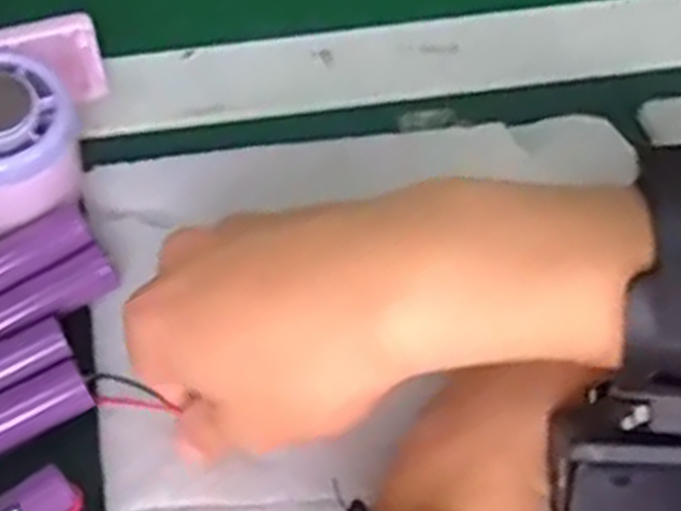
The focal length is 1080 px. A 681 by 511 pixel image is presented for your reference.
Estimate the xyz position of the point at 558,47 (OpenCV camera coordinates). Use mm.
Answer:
(91, -88, 478)

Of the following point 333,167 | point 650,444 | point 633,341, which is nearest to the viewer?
point 633,341

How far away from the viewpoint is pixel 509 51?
0.47 meters

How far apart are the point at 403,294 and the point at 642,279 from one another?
0.05 m

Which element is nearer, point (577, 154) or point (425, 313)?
point (425, 313)

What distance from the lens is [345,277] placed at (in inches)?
10.66

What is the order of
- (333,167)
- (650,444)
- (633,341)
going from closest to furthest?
(633,341) < (650,444) < (333,167)

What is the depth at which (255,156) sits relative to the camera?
421 millimetres

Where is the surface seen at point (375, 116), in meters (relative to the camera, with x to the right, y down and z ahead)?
(0.014, -0.057, 0.454)

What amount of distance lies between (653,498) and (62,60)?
10.71 inches

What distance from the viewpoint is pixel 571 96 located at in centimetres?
46.3

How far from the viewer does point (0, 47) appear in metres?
0.39

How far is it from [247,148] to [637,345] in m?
0.21

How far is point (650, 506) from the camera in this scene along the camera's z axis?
0.28m

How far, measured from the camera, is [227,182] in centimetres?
41.8

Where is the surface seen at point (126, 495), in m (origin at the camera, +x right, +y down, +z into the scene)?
(-0.071, 0.080, 0.351)

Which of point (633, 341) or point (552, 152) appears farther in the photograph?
point (552, 152)

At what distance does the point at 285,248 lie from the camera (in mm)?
279

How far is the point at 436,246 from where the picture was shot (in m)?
0.27

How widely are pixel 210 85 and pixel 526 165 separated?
131mm

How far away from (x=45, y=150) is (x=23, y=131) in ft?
0.04
